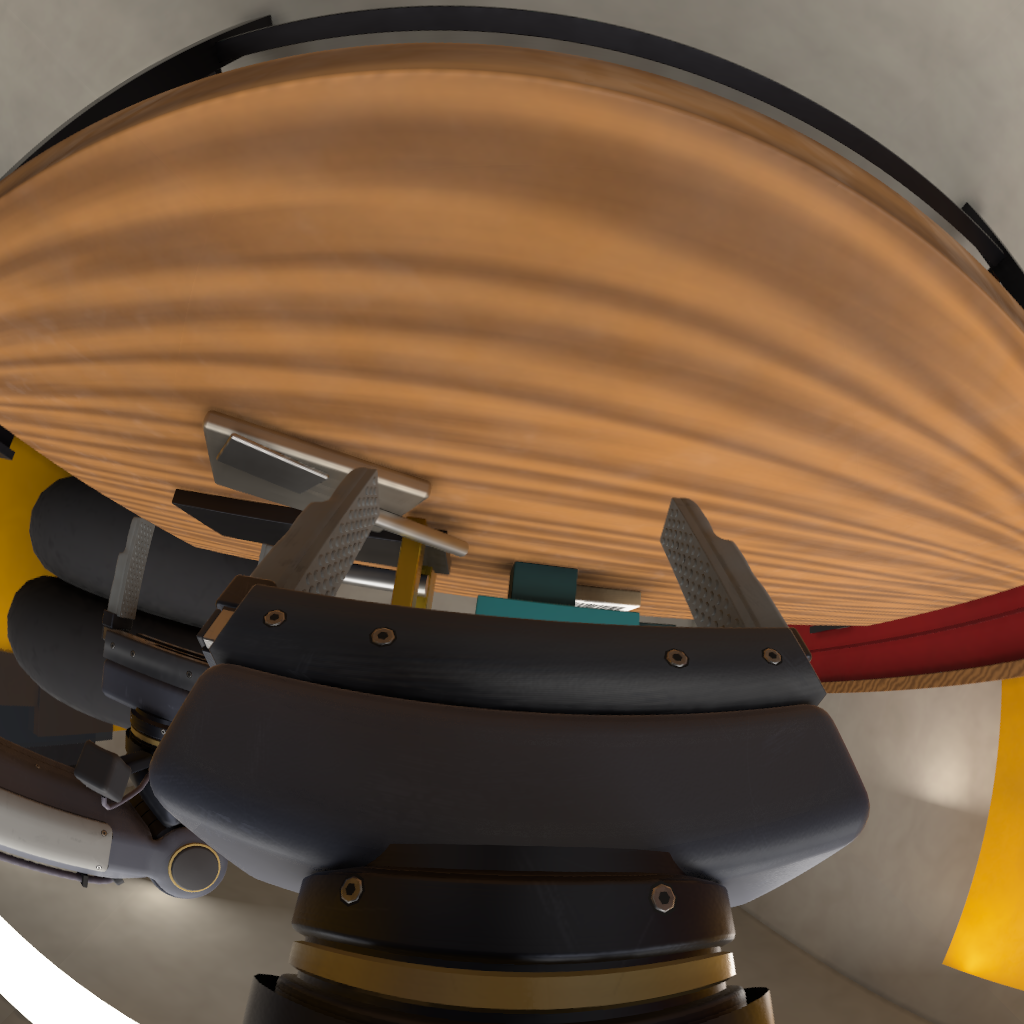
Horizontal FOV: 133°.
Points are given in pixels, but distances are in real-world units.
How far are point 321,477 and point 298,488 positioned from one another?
0.043 metres

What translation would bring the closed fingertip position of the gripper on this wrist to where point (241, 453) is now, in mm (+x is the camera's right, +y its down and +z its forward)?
(-196, -39, 106)

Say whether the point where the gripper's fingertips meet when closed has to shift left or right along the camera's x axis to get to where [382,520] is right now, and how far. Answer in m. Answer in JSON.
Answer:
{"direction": "left", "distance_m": 0.112}

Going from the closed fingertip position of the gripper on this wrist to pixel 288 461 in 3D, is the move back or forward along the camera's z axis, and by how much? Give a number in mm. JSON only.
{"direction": "forward", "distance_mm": 115}

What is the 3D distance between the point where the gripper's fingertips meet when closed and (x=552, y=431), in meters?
0.096

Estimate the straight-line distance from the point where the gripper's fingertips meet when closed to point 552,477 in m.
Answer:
0.145

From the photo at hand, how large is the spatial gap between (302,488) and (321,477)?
3.9cm

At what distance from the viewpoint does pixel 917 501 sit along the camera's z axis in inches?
9.89

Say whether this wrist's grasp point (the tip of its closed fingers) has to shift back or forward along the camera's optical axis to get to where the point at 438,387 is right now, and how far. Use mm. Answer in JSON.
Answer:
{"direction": "forward", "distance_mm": 54}

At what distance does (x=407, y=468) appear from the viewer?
0.317 m

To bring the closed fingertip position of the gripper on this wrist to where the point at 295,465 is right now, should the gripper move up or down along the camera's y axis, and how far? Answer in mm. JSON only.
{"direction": "up", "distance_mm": 30}

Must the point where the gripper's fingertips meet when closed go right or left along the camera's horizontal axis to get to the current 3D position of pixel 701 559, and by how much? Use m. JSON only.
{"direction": "right", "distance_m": 0.055}

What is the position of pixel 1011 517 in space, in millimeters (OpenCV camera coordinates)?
(499, 5, 235)

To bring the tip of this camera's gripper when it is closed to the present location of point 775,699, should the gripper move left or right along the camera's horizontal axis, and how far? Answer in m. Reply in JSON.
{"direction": "right", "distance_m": 0.041}

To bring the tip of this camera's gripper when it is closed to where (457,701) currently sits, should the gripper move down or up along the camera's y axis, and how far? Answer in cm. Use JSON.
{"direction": "down", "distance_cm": 3.1}

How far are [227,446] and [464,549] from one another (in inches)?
9.19

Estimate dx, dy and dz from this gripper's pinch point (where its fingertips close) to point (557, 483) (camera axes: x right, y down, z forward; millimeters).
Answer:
(28, -18, 150)

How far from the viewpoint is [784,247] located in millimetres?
109

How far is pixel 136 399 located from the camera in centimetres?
24.0

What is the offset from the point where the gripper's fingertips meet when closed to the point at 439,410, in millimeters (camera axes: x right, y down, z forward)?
(-45, -54, 75)
